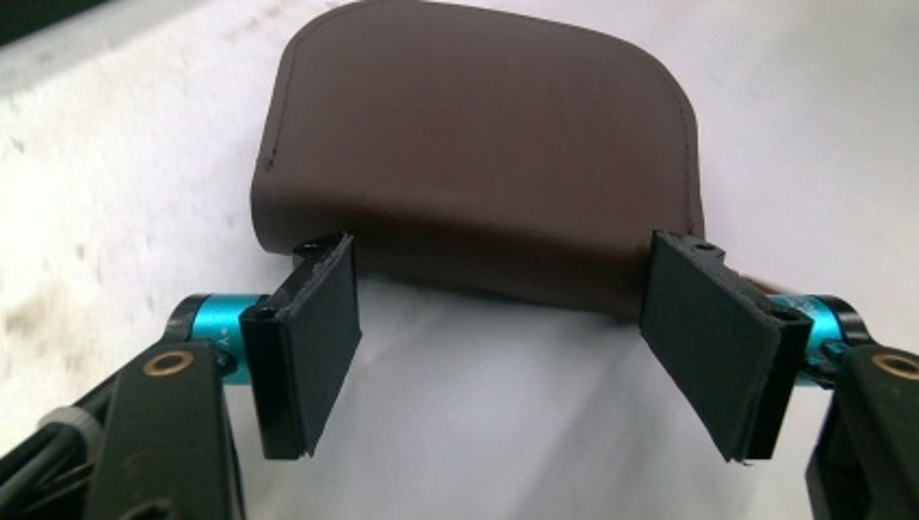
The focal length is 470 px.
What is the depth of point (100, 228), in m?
0.124
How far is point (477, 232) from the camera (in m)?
0.093
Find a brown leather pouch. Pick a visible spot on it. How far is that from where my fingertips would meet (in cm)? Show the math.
Where the fingertips would meet: pixel (499, 291), depth: about 11.4 cm
Brown leather pouch: pixel (480, 137), depth: about 10.1 cm
Ahead = object depth - fingertip depth = 10.1 - 11.4 = -1.3 cm
Right of the fingertips: about -0.5 cm
Down from the fingertips: about -3.4 cm
Distance = sqrt(ahead^2 + right^2 + down^2) = sqrt((-1.3)^2 + (-0.5)^2 + (-3.4)^2) = 3.7 cm
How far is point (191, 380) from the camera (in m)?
0.059
